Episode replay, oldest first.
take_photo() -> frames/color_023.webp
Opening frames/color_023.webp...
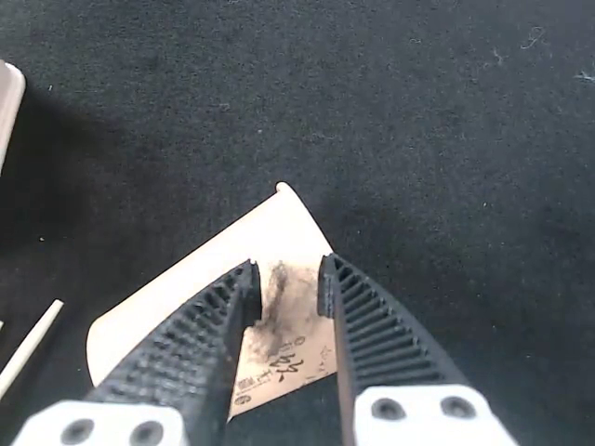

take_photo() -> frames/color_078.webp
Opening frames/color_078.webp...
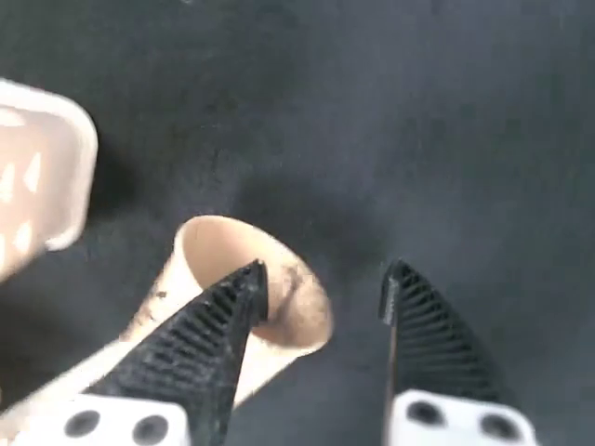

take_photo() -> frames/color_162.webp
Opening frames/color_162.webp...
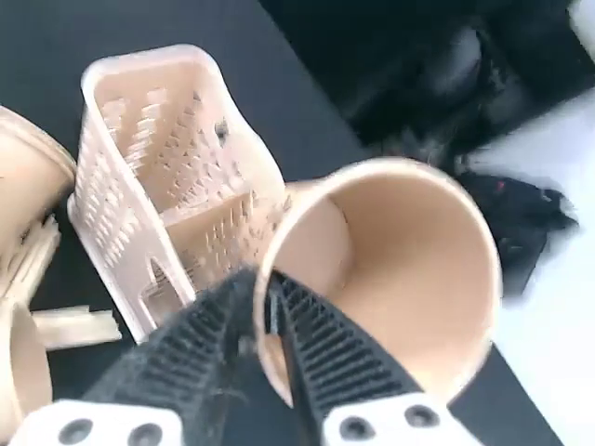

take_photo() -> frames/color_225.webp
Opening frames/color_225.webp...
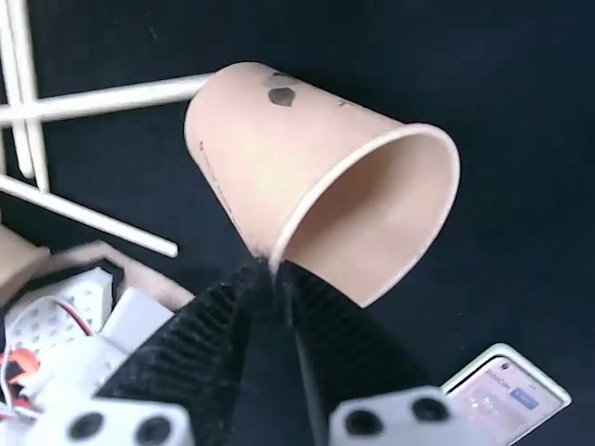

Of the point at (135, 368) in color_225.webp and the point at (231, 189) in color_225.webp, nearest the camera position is the point at (135, 368) in color_225.webp.
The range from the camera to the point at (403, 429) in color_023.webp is 2.9 in.
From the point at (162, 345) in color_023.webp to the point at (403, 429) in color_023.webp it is 2.1 in.
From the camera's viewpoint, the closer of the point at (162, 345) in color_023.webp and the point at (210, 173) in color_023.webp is the point at (162, 345) in color_023.webp.
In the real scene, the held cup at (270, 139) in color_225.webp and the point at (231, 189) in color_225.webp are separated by 1.0 in, point to point.
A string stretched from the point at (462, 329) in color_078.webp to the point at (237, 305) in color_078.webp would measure 2.3 in.
